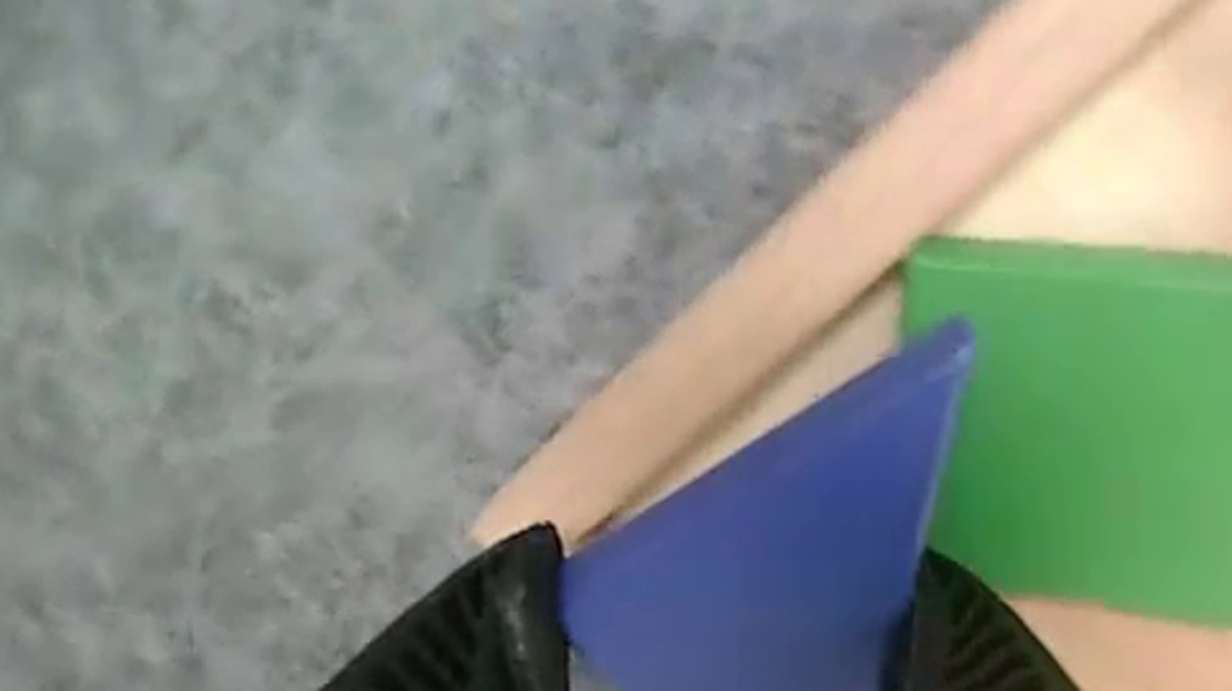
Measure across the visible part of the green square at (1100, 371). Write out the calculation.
Actual size ≈ 3.9 cm
Endpoints: (1084, 601), (1109, 247)
Size in pixels = √((1109 - 1084)² + (601 - 247)²) = 355 px
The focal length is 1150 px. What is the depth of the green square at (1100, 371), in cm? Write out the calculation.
Depth = focal length · actual size / size in pixels = 1150 · 3.9 / 355 = 12.6 cm
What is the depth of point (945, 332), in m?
0.113
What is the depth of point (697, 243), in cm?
12.7
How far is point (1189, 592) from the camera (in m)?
0.124
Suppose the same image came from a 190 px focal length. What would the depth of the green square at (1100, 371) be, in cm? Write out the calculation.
Depth = focal length · actual size / size in pixels = 190 · 3.9 / 355 = 2.1 cm
